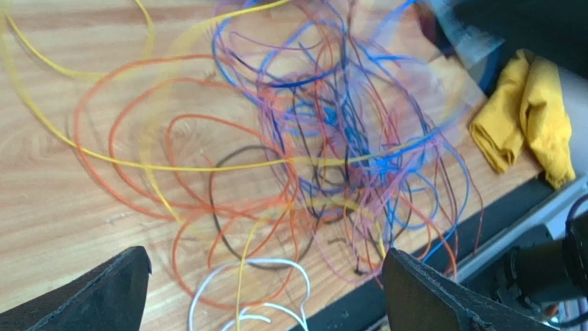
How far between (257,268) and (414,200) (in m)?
0.199

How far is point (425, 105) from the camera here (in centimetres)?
54.6

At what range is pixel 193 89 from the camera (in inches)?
14.45

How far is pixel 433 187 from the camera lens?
49.3 cm

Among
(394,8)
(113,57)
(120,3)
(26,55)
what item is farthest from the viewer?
(394,8)

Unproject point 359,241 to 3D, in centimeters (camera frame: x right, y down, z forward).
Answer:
(5.6, 6.6, 40.3)

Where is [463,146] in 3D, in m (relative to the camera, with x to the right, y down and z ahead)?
(0.197, -0.022, 0.560)

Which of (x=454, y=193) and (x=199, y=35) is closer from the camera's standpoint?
(x=199, y=35)

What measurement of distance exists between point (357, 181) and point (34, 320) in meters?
0.360

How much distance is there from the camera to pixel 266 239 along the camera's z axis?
349 mm

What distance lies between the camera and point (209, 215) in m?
0.330

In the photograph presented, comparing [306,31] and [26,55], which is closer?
[26,55]

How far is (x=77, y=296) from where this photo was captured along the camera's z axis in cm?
9.5

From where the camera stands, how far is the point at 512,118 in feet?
2.016

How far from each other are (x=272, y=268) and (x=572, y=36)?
23.2 centimetres

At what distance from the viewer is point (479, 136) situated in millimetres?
580

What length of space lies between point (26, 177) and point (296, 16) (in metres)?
0.306

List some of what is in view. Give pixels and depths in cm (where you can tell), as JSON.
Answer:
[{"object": "yellow cloth", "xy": [530, 113], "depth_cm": 61.0}, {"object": "loose white cable", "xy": [191, 319]}]
